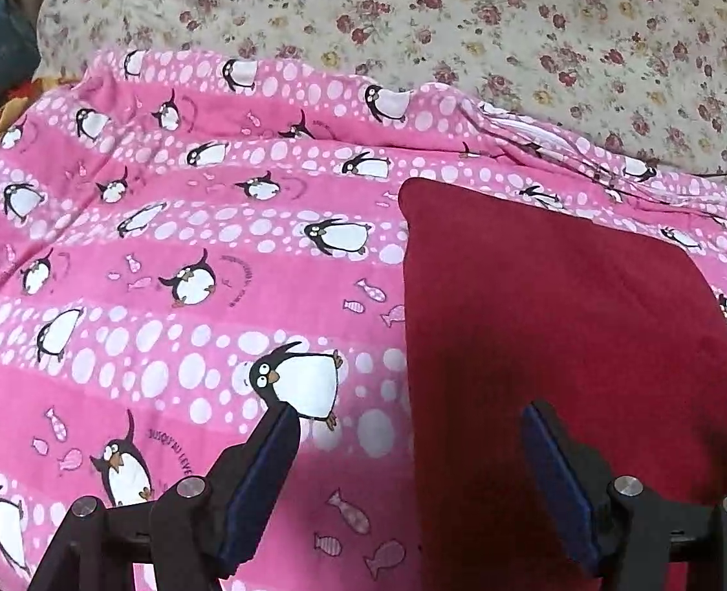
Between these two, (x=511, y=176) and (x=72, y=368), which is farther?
(x=511, y=176)

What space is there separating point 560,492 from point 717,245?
0.49 m

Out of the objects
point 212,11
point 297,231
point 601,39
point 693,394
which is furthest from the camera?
point 212,11

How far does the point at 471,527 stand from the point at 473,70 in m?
0.45

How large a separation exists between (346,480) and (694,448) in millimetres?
164

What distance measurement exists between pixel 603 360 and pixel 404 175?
306 mm

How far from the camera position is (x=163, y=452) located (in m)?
0.18

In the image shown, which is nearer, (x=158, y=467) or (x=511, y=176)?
(x=158, y=467)

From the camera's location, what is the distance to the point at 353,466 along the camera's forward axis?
18.1 centimetres

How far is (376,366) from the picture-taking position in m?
0.22

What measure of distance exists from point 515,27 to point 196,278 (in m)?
0.46

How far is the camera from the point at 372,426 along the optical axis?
0.20 metres

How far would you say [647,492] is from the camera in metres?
0.06

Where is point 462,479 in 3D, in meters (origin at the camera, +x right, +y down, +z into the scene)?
(0.036, 0.069, 0.135)

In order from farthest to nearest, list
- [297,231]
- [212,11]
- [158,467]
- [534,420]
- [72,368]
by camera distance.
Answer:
[212,11]
[297,231]
[72,368]
[158,467]
[534,420]

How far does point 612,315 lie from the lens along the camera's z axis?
17.4 centimetres

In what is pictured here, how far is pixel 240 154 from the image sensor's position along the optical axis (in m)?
0.42

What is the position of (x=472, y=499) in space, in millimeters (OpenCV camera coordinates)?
(39, 76, 129)

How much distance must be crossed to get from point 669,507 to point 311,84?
18.36 inches

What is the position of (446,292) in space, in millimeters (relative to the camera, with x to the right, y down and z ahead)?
(40, -2, 189)

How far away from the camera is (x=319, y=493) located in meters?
0.17

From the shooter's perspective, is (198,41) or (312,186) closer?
(312,186)

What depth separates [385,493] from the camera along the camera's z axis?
0.17 metres
